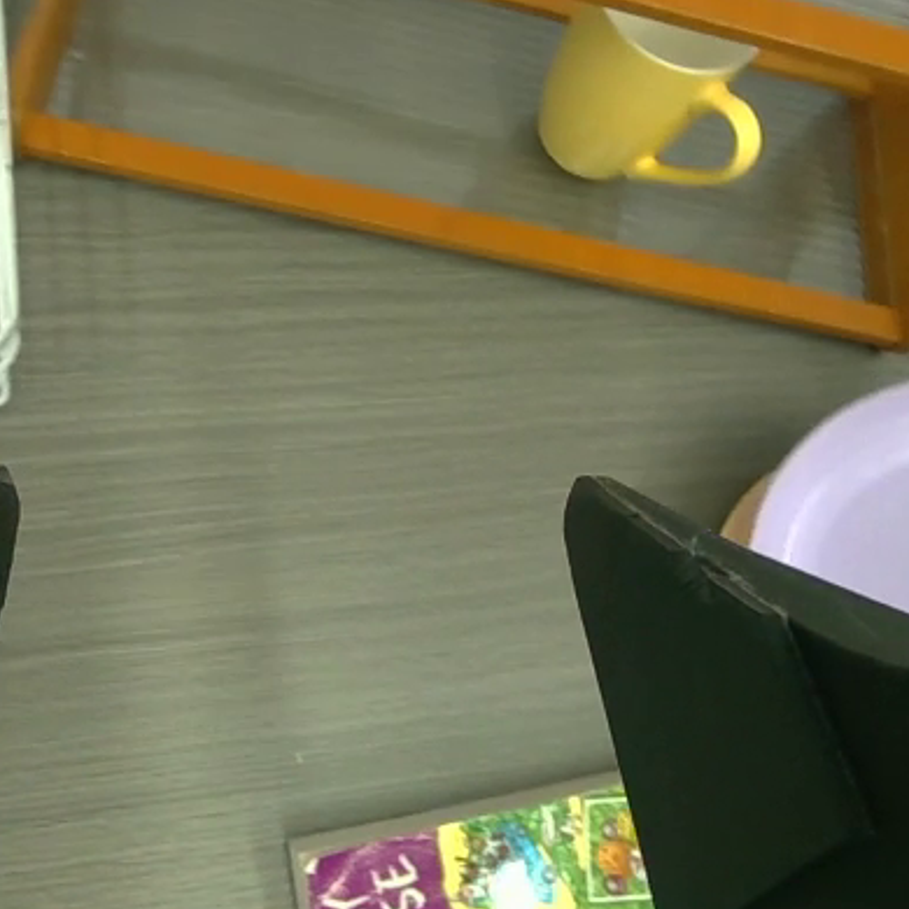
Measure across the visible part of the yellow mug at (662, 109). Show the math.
Actual size ≈ 10.7 cm
Endpoints: (546, 80), (761, 134)
Apparent size = √((761 − 546)² + (134 − 80)²) = 222 px
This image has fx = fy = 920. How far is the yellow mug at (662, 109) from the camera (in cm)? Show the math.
Distance = focal length × actual size / apparent size = 920 × 10.7 / 222 = 44.3 cm
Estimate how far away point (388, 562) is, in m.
0.41
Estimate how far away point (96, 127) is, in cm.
44.0
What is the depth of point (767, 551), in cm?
38.9
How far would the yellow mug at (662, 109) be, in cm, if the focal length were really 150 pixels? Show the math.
Distance = focal length × actual size / apparent size = 150 × 10.7 / 222 = 7.2 cm
